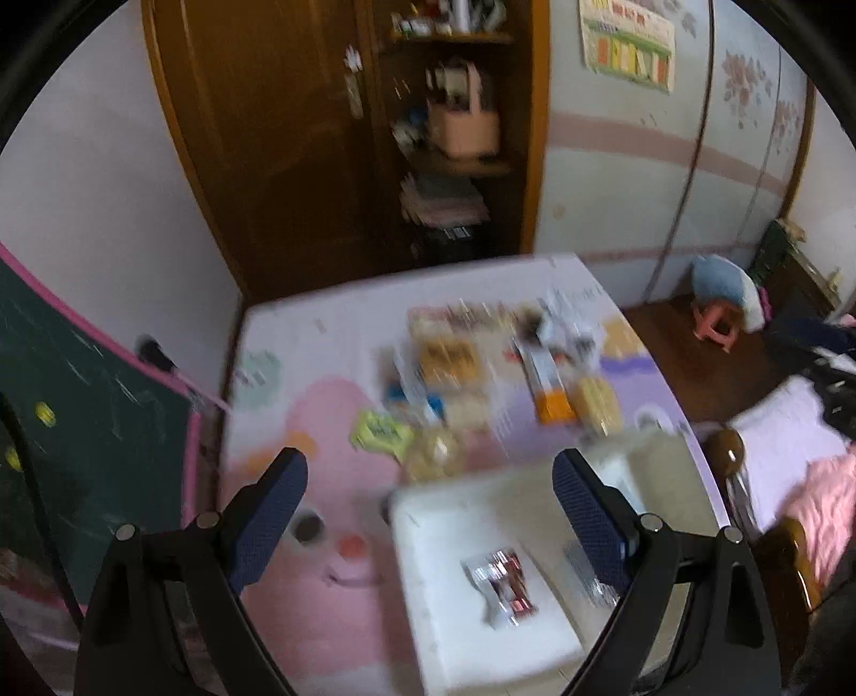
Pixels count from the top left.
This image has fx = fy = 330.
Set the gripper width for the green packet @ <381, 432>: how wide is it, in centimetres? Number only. 5.2
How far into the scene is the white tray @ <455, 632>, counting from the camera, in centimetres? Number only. 25.4
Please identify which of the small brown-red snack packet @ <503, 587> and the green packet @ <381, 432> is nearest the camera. small brown-red snack packet
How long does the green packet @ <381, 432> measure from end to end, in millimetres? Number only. 74
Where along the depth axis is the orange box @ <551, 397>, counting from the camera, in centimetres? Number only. 39.5
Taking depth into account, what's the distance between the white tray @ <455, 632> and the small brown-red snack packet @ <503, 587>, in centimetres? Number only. 7.1
